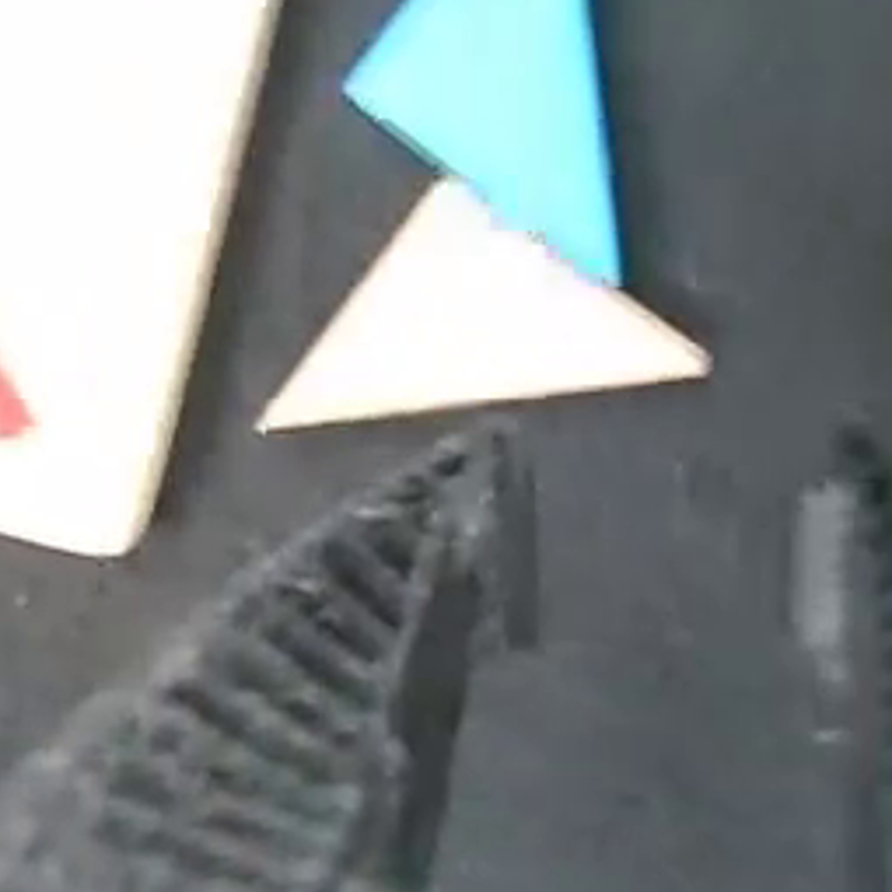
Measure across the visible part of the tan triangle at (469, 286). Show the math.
Physical size ~ 2.5 cm
Endpoints: (456, 178), (484, 404)
Size in the image = sqrt((484 - 456)**2 + (404 - 178)**2) = 228 px
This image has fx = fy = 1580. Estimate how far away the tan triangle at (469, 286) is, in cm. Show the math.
Distance from the camera = focal length * physical size / size in the image = 1580 * 2.5 / 228 = 17.3 cm
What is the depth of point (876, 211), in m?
0.178
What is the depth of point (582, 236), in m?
0.168
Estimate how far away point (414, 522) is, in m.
0.116
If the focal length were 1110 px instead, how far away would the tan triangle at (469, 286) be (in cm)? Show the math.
Distance from the camera = focal length * physical size / size in the image = 1110 * 2.5 / 228 = 12.2 cm
